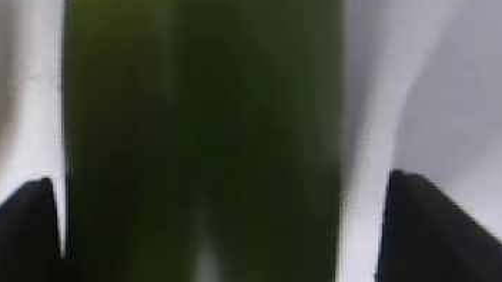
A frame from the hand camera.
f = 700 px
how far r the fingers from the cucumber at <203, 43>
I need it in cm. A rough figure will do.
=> Around 4 centimeters to the cucumber at <203, 43>.
